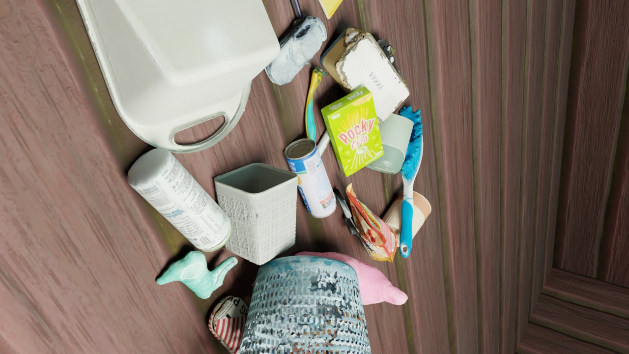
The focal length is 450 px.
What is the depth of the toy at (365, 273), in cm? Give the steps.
Opposite edges: (295, 254), (407, 299)
Actual span parallel to the image plane ≈ 21.4 cm
Apparent span = sqrt((407 - 295)^2 + (299 - 254)^2) = 121 px
Distance = focal length * actual span / apparent span = 450 * 21.4 / 121 = 79.6 cm
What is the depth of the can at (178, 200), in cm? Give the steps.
Opposite edges: (138, 158), (224, 245)
Actual span parallel to the image plane ≈ 15.1 cm
Apparent span = sqrt((224 - 138)^2 + (245 - 158)^2) = 122 px
Distance = focal length * actual span / apparent span = 450 * 15.1 / 122 = 55.7 cm
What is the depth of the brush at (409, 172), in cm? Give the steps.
Opposite edges: (409, 105), (409, 256)
Actual span parallel to the image plane ≈ 31.8 cm
Apparent span = 256 - 105 = 151 px
Distance = focal length * actual span / apparent span = 450 * 31.8 / 151 = 94.8 cm
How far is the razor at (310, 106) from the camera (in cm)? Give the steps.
Opposite edges: (320, 67), (308, 138)
Actual span parallel to the image plane ≈ 11.8 cm
Apparent span = sqrt((320 - 308)^2 + (138 - 67)^2) = 72 px
Distance = focal length * actual span / apparent span = 450 * 11.8 / 72 = 73.8 cm
